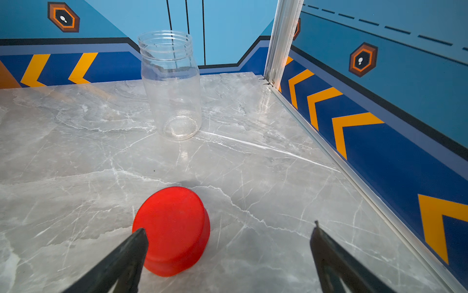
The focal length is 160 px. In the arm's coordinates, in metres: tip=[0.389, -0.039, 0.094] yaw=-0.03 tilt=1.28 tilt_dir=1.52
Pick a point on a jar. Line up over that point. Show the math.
Jar: at (169, 68)
Spot straight below the gripper: (224, 271)
Error right in the picture ≈ -0.073 m
Error up in the picture ≈ 0.162 m
Picture right, in the arm's axes = (cos(yaw), sin(yaw)) = (cos(-0.03), sin(-0.03)) = (1.000, -0.030)
Picture up, in the arm's axes = (-sin(yaw), cos(yaw)) = (0.030, 1.000)
Move = error right × picture right + error up × picture up = -0.073 × (1.000, -0.030) + 0.162 × (0.030, 1.000) = (-0.068, 0.164) m
Goal = tip + move = (0.389, -0.039) + (-0.068, 0.164) = (0.321, 0.125) m
Length of the move = √((-0.068)² + 0.164²) = 0.178 m
Already lined up (within 0.02 m)? 0.178 ≥ 0.02, so no
